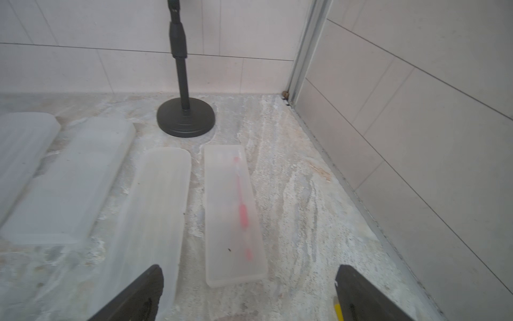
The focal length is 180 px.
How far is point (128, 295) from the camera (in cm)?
7.1
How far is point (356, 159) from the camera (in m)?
0.352
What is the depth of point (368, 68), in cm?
31.2
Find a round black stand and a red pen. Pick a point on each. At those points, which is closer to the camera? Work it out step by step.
Round black stand: at (186, 117), depth: about 36.2 cm
Red pen: at (244, 216), depth: about 25.5 cm
Compare the depths: 25.5 < 36.2
Closer to the camera: red pen
